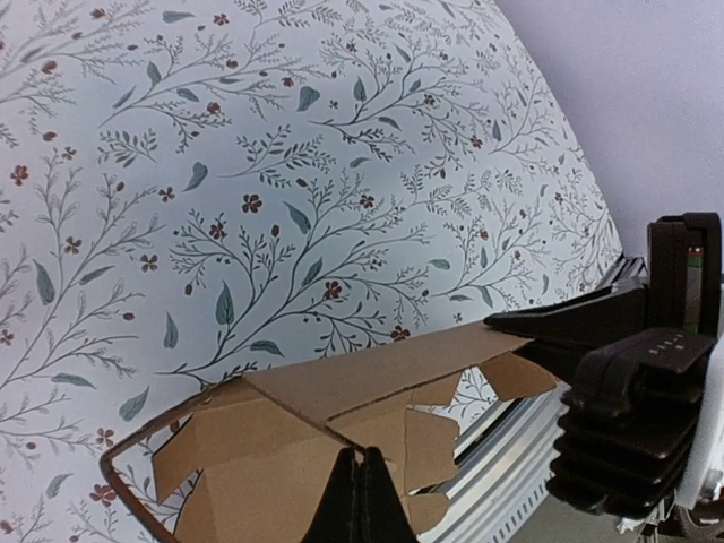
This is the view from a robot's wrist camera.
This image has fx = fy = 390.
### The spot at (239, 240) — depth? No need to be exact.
11 inches

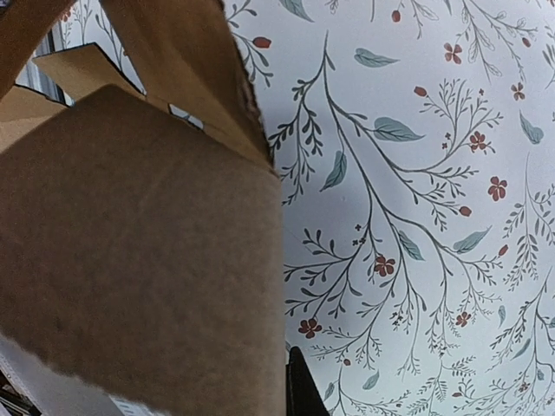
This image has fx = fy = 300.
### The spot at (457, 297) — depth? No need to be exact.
7 inches

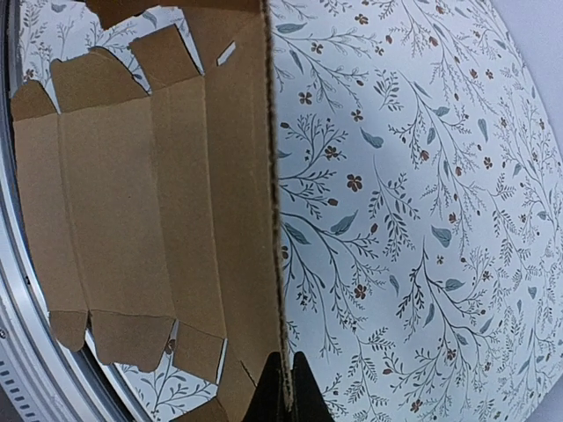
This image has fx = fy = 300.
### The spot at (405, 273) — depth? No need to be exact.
11 inches

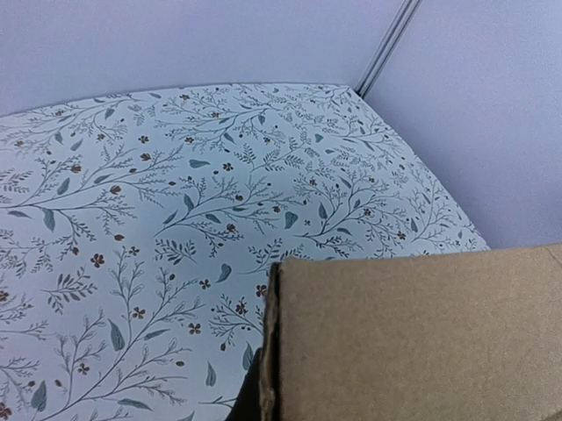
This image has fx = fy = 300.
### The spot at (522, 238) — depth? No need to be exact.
21 inches

